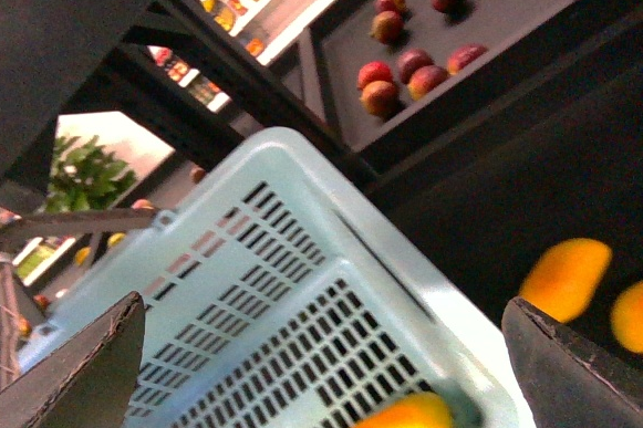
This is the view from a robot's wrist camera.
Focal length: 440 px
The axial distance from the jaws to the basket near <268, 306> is 29.9 centimetres.
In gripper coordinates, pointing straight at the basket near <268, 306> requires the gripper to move down.
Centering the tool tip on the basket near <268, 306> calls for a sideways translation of 3.2 centimetres to the left.
